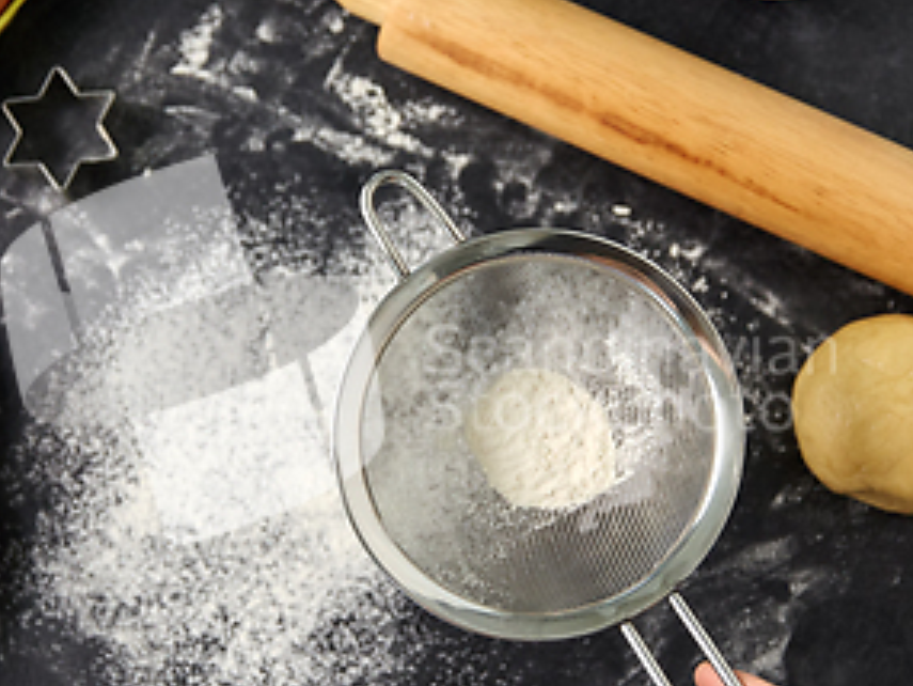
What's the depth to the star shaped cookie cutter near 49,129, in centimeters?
About 52.9 cm.
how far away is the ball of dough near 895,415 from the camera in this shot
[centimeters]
It's 48.5 cm away.
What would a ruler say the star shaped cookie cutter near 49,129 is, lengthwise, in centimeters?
It comes to about 5.2 cm.
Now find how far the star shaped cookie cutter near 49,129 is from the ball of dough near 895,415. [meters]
Somewhere around 0.338 m.
